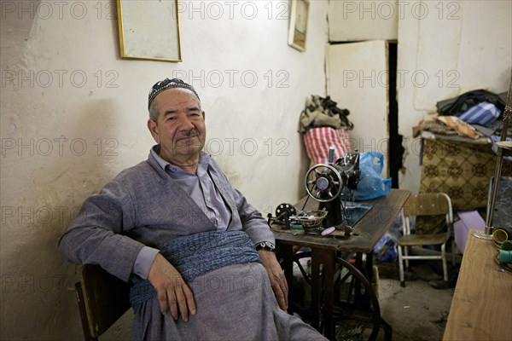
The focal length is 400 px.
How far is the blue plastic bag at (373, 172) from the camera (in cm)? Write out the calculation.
Edge pixels: (372, 151), (372, 199)
Physical size ~ 35.0 cm
Size in pixels = 199 - 151 = 48 px
Distance from the camera = focal length * physical size / size in pixels = 400 * 35.0 / 48 = 291.7 cm
